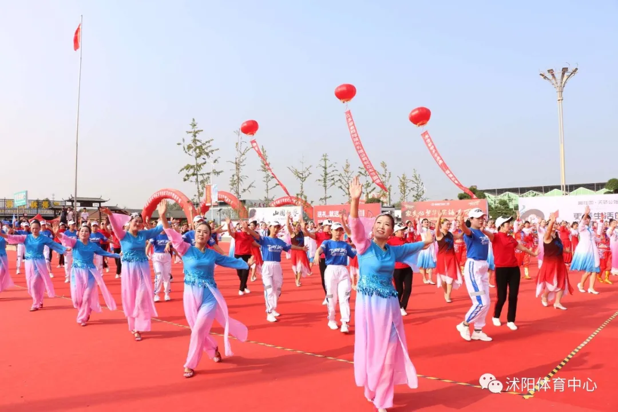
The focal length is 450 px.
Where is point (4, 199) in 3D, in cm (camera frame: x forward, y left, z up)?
(4272, 2907, 57)

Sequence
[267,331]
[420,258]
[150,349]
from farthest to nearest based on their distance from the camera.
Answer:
[420,258], [267,331], [150,349]

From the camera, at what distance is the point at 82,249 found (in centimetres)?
755

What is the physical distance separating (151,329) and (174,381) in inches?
107

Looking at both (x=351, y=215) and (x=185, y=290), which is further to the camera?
(x=185, y=290)

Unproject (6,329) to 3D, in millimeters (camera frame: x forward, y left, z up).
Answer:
(7191, 4876, -1984)

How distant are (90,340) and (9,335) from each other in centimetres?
149

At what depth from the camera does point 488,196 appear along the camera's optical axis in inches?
1810

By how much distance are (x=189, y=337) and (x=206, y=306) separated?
1937 millimetres

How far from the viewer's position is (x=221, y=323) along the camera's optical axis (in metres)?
5.08

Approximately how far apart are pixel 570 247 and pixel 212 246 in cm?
1356

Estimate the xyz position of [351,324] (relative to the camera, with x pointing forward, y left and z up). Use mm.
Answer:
(7457, -702, -1972)

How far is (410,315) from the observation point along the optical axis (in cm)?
817

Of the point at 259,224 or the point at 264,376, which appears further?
the point at 259,224

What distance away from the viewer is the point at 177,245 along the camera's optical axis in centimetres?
498

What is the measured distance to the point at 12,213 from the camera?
42.2 m

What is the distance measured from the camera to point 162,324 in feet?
24.8

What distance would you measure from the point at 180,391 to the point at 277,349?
5.80 ft

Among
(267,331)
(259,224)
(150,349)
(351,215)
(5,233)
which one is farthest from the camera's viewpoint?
(259,224)

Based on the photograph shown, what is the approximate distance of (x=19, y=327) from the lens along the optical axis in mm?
7352

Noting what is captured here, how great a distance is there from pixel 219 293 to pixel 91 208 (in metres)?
37.0

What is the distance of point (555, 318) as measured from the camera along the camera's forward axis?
769cm

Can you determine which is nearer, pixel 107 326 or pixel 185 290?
pixel 185 290
